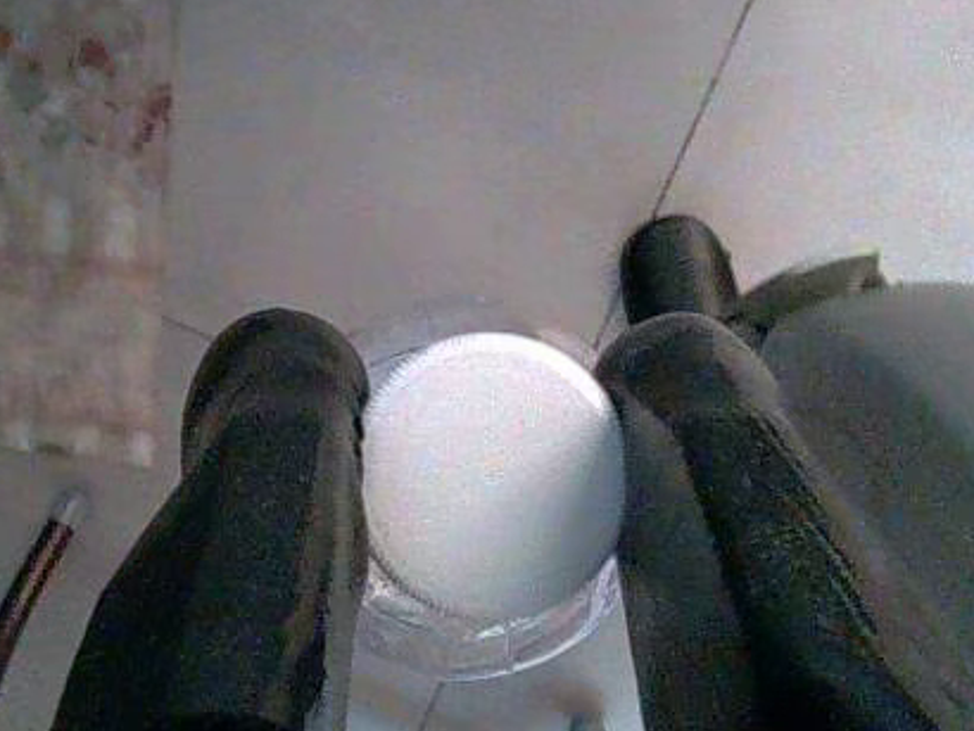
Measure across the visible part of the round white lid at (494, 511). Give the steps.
Actual size ≈ 2.7 cm
Edge pixels: (494, 333), (494, 618)
Size in pixels = 618 - 333 = 285 px
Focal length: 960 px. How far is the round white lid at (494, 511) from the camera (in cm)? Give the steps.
Depth = focal length * actual size / size in pixels = 960 * 2.7 / 285 = 9.1 cm
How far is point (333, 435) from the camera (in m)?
0.08
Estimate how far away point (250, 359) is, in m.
0.09
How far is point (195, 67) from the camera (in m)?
0.62
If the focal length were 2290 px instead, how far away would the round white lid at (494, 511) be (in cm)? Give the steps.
Depth = focal length * actual size / size in pixels = 2290 * 2.7 / 285 = 21.7 cm
